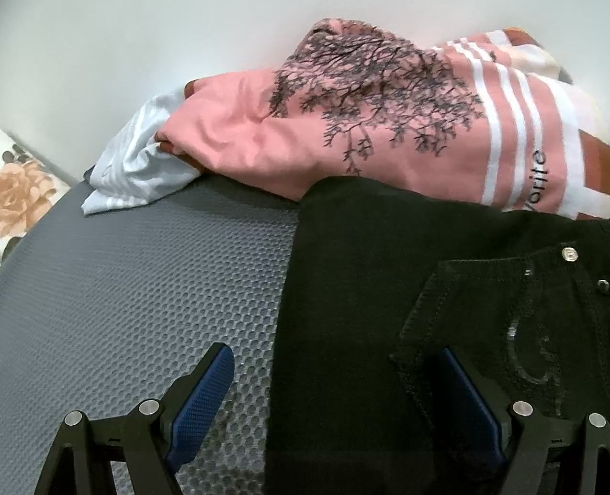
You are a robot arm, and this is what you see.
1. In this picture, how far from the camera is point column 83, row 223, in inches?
It's 10 in away.
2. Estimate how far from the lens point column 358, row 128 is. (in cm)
Point column 358, row 128 sits about 19 cm away.
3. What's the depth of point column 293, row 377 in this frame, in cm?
Around 10 cm.
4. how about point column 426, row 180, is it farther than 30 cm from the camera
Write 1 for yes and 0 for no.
0
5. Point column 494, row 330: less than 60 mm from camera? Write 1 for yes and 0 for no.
0
